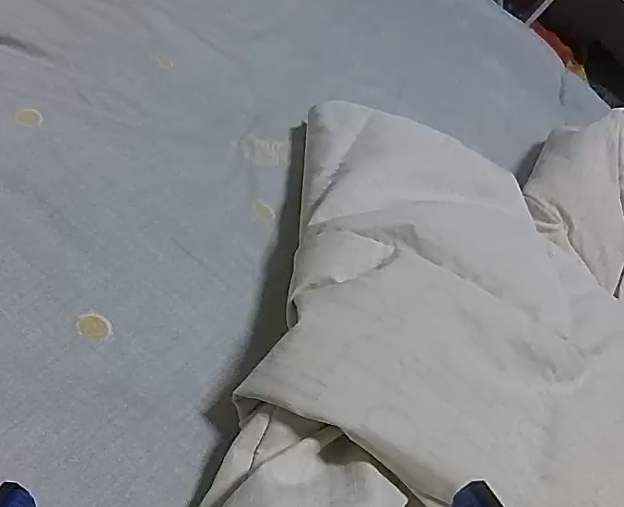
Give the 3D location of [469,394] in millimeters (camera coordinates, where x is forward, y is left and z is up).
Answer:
(194, -57, -48)

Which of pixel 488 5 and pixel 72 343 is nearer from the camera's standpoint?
pixel 72 343

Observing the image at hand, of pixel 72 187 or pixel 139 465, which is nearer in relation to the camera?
pixel 139 465

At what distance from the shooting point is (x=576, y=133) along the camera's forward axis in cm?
43.7

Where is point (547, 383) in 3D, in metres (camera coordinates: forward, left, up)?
(0.216, -0.098, -0.050)

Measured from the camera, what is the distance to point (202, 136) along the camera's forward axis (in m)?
0.294

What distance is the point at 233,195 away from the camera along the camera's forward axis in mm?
277

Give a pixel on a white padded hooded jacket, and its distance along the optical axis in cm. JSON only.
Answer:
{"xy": [431, 336], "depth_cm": 20.4}

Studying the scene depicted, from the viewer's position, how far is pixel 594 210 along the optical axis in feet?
1.315

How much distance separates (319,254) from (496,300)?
7.8cm

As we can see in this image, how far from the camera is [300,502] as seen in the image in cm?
14.8

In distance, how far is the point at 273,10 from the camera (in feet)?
1.475

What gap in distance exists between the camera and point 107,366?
0.613ft

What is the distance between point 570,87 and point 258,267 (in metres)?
0.833

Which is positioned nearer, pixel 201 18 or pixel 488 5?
pixel 201 18

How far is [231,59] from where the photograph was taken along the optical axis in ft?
1.193

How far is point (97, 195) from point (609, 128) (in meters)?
0.409

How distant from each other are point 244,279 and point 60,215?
0.275 ft
